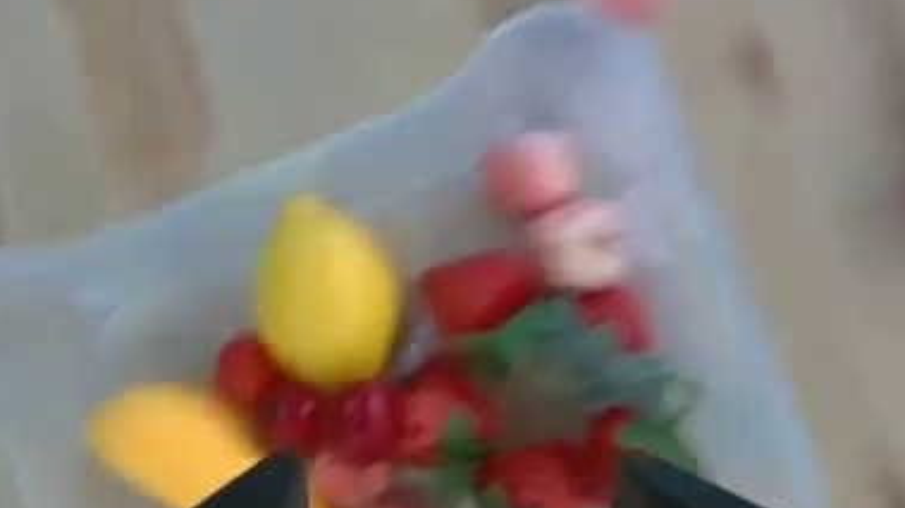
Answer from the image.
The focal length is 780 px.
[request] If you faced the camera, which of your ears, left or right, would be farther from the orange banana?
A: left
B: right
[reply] A: left
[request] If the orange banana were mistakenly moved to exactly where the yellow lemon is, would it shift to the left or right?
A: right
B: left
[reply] A: right
